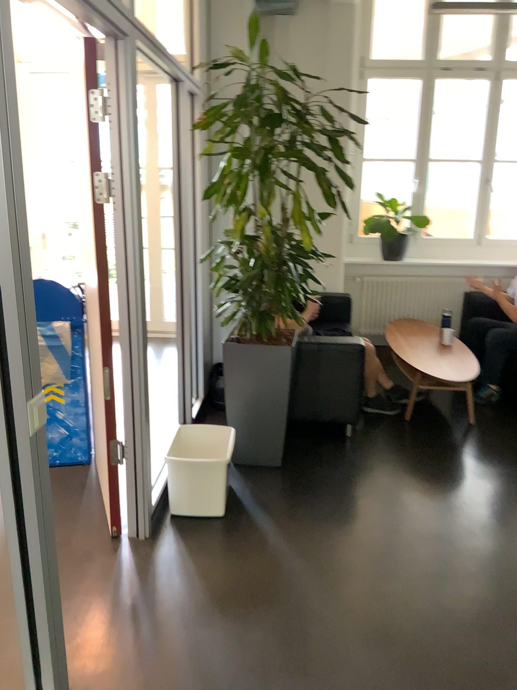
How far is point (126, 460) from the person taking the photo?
2521 mm

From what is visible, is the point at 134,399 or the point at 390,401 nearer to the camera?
the point at 134,399

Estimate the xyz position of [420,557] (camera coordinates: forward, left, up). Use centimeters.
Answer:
(254, -72, -97)

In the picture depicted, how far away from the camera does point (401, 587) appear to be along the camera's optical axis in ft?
7.67

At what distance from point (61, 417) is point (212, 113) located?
1.83 meters

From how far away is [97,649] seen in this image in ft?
6.55

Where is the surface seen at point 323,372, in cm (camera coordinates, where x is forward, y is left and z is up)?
(358, -41, -22)

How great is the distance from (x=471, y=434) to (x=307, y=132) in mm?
2247

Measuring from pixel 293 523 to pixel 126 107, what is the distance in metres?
1.99

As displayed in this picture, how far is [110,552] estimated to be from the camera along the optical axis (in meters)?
2.53

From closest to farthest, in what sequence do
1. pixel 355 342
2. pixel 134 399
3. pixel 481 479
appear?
1. pixel 134 399
2. pixel 481 479
3. pixel 355 342

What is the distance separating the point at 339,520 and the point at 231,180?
1765 millimetres

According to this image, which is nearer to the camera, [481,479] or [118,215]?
[118,215]

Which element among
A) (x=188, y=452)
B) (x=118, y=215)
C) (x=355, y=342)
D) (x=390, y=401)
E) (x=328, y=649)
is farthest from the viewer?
(x=390, y=401)

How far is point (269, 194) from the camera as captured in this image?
2.87 m

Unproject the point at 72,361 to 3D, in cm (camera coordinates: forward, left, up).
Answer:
(315, 101, -13)

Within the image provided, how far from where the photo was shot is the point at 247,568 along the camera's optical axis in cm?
244

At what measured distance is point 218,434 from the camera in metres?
3.03

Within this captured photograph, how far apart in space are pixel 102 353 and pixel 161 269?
0.98 metres

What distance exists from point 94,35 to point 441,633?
2518 millimetres

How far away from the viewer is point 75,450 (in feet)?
10.6

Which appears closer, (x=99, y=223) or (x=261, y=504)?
(x=99, y=223)

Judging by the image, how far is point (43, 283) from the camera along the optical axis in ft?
10.2
